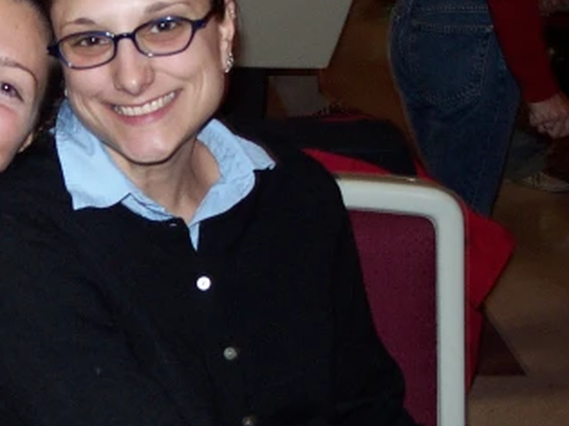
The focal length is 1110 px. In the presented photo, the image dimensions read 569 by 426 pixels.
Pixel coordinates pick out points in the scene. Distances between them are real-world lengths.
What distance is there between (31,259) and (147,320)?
0.14m

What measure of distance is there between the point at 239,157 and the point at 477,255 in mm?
490

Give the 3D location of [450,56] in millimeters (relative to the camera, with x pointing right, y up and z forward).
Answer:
(372, 356, 2625)

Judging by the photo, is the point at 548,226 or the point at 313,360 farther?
the point at 548,226

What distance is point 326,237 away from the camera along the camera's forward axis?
1372mm

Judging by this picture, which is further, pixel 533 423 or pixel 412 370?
pixel 533 423

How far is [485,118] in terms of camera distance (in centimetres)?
266

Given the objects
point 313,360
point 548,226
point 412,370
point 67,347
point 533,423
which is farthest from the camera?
point 548,226

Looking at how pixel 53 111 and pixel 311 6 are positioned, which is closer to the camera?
pixel 53 111

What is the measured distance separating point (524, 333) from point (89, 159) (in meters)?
2.30

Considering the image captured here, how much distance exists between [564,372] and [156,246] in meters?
2.12

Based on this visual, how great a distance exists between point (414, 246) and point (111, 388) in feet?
1.83

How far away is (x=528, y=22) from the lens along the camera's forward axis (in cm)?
244

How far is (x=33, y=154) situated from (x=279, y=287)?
32 cm

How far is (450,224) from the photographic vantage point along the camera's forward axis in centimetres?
150

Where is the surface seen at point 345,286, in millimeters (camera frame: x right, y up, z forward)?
(73, -90, 1395)

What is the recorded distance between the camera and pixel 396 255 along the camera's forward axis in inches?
59.6

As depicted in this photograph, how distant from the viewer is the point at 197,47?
4.18 ft

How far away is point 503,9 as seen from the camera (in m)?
2.43

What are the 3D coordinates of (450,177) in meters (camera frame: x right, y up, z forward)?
(0.39, 0.08, 2.74)

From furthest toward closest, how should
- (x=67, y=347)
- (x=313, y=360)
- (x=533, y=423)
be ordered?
1. (x=533, y=423)
2. (x=313, y=360)
3. (x=67, y=347)

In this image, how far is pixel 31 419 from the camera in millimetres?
1092

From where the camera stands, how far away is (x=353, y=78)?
5.82 m
